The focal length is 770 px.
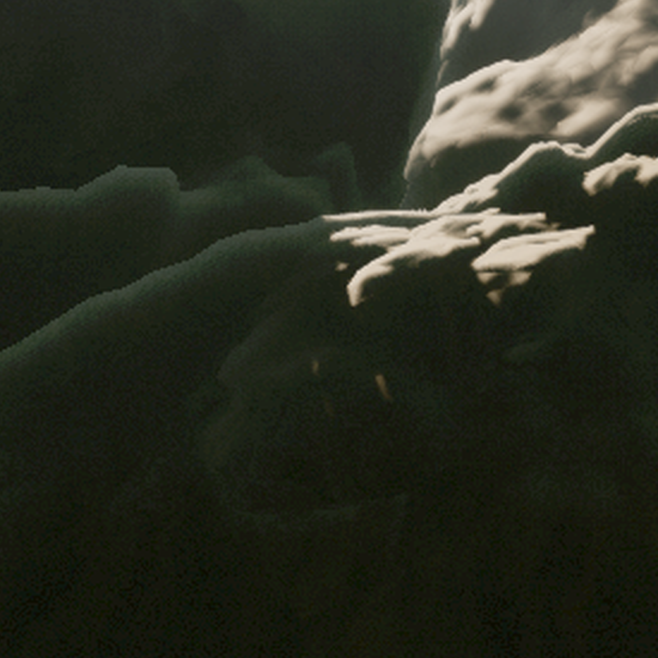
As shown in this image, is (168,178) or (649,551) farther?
(168,178)

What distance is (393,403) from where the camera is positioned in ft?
40.8

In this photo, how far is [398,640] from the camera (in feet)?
38.3

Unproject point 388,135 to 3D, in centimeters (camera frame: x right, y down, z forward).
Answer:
(380, -1143, 4529)

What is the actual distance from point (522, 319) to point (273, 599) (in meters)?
6.48

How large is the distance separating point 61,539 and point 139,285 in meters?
4.96

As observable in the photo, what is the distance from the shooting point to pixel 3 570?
49.6 feet

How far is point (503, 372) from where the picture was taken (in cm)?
1336

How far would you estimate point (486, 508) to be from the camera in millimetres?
11531

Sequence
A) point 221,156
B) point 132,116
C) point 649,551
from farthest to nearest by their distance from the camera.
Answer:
point 132,116 → point 221,156 → point 649,551

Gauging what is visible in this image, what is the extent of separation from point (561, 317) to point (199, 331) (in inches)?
284

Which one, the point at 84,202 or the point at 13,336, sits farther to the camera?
the point at 84,202

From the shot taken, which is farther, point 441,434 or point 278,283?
point 278,283

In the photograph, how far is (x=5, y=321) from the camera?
2116 centimetres

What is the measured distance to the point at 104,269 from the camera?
2438 cm

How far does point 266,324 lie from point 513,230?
5118 mm

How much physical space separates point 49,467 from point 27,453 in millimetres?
556

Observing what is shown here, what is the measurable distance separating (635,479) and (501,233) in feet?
18.0

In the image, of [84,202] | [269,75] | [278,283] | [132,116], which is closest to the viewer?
[278,283]

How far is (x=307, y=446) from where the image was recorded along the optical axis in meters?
12.4

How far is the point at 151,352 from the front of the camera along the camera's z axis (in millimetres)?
15798

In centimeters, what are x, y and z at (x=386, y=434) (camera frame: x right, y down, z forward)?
(98, 167, 1219)

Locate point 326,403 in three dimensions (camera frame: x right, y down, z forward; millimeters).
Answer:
(55, 1190, 12527)
